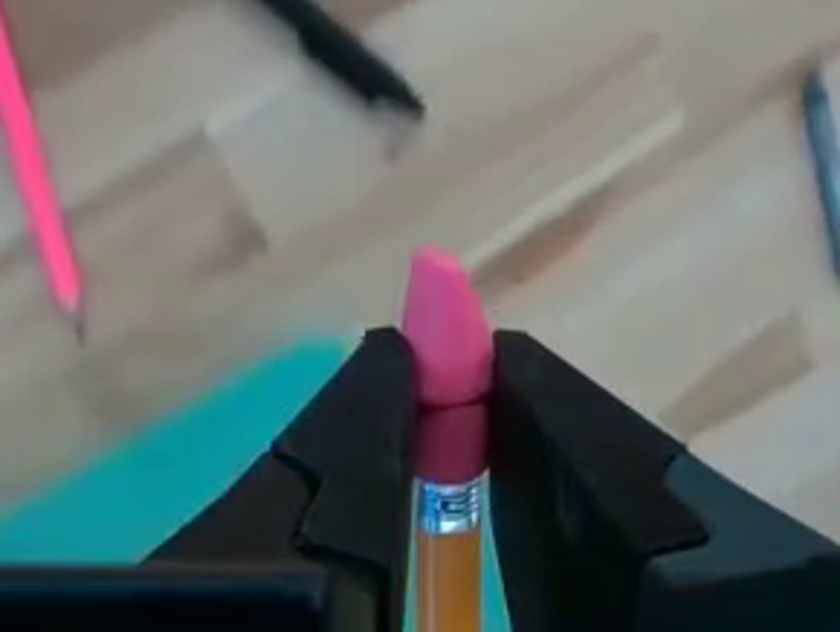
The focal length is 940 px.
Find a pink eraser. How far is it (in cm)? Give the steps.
Position in the image: (444, 320)
Edges: (427, 251), (464, 403)
Size in the image = sqrt((464 - 427)^2 + (403 - 251)^2) = 156 px
Real size ≈ 1.7 cm
Depth = focal length * real size / size in the image = 940 * 1.7 / 156 = 10.2 cm
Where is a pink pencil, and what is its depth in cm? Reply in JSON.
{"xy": [21, 131], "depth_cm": 26.3}
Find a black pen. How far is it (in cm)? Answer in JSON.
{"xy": [343, 53], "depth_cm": 28.8}
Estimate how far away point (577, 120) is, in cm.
32.7
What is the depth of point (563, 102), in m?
0.323
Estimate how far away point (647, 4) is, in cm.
32.7
